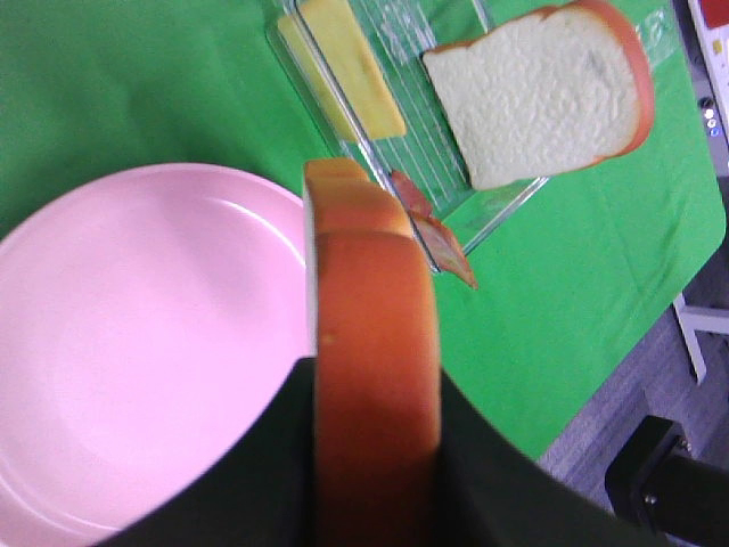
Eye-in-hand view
camera depth of the point at (598, 491):
172.3 cm.
the point at (74, 416) camera distance:
27.0 cm.
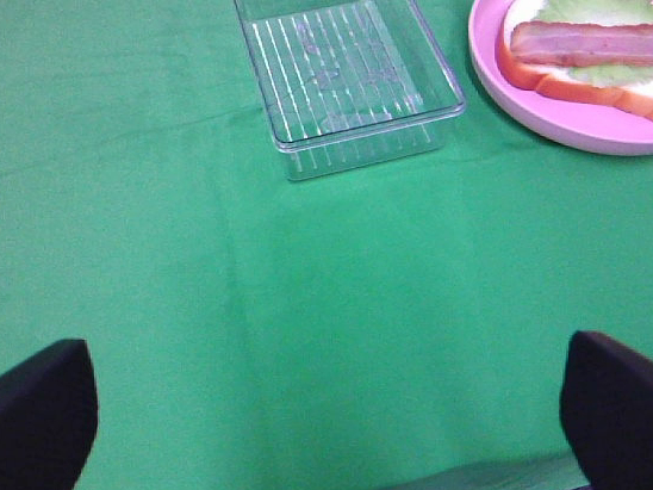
camera depth of the point at (1, 385):
9.7 cm.
the point at (383, 181) camera distance:
41.8 cm.
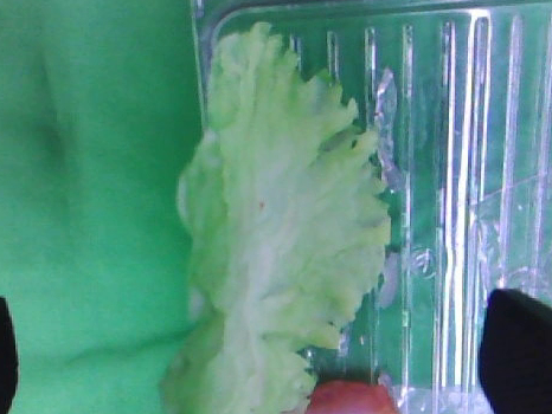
camera depth of the point at (519, 108):
18.3 cm.
the point at (441, 198) camera distance:
18.9 cm.
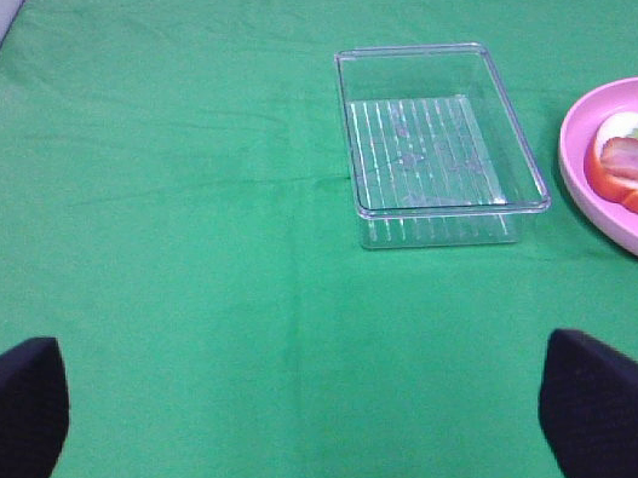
camera depth of the point at (286, 145):
51.1 cm.
the point at (512, 199) camera distance:
47.5 cm.
